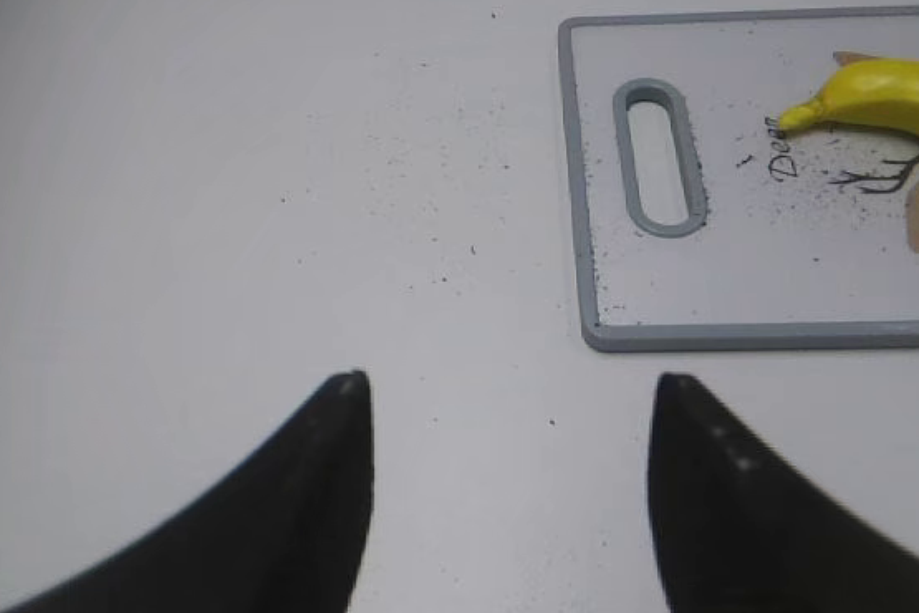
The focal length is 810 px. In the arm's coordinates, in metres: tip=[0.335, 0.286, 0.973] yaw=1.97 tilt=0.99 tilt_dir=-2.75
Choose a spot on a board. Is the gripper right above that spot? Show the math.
Board: at (575, 178)
Spot straight below the gripper: below the image
Gap right in the image ≈ 0.041 m
Gap up in the image ≈ 0.225 m
Image right, in the arm's axes = (cos(yaw), sin(yaw)) = (cos(1.97), sin(1.97)) = (-0.389, 0.921)
Image up, in the arm's axes = (-sin(yaw), cos(yaw)) = (-0.921, -0.389)
Move = gap right × image right + gap up × image up = 0.041 × (-0.389, 0.921) + 0.225 × (-0.921, -0.389) = (-0.223, -0.050) m
Target = tip + move = (0.335, 0.286) + (-0.223, -0.050) = (0.112, 0.236) m
Distance to move = √((-0.223)² + (-0.050)²) = 0.229 m
Lined up (within 0.02 m)? 0.229 ≥ 0.02, so no
